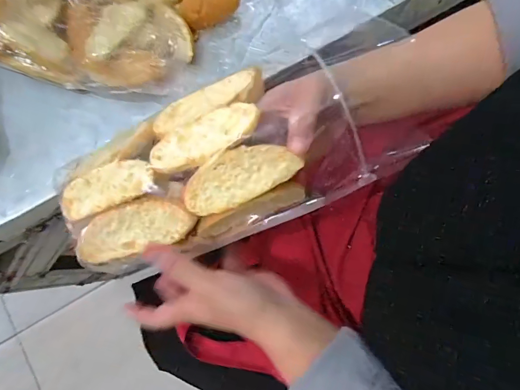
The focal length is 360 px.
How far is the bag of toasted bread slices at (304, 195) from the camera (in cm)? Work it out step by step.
Edge pixels: (80, 265), (363, 148)
Actual size: about 25.1 cm
Apparent size = sqrt((363 - 80)^2 + (265 - 148)^2) = 306 px
Depth = focal length * actual size / apparent size = 360 * 25.1 / 306 = 29.5 cm
